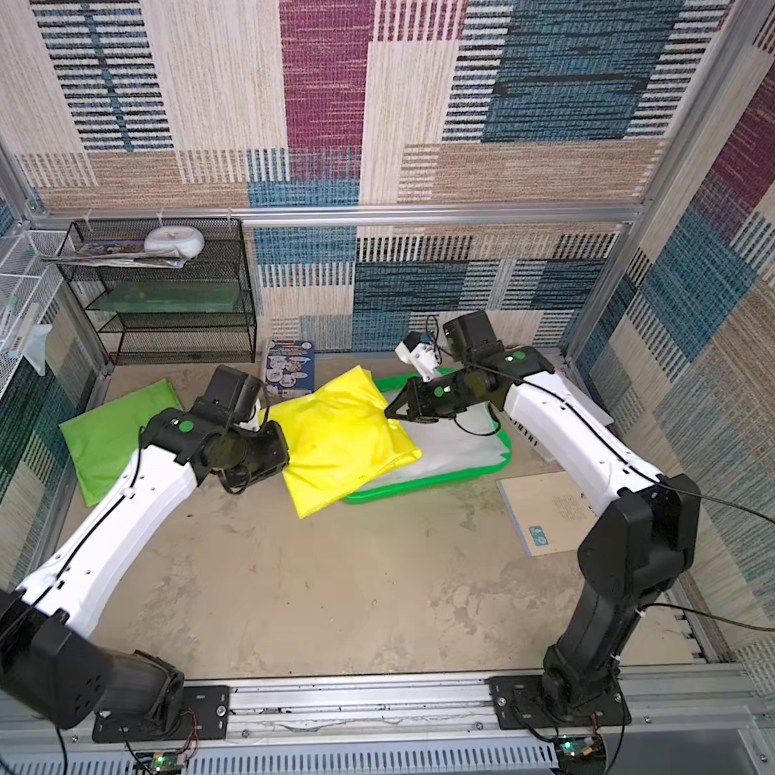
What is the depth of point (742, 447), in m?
0.772
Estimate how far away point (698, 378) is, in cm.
85.9
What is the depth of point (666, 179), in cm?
89.8
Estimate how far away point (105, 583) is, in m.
0.437
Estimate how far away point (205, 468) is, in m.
0.537
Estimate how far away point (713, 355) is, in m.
0.824
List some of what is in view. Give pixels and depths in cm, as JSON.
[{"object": "magazine on rack", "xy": [103, 253], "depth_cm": 93.9}, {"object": "black wire shelf rack", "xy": [163, 290], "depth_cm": 108.0}, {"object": "white bowl on rack", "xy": [186, 241], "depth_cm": 90.1}]
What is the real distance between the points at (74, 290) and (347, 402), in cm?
68.3
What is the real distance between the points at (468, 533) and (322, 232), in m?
0.670
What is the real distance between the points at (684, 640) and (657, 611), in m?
0.055
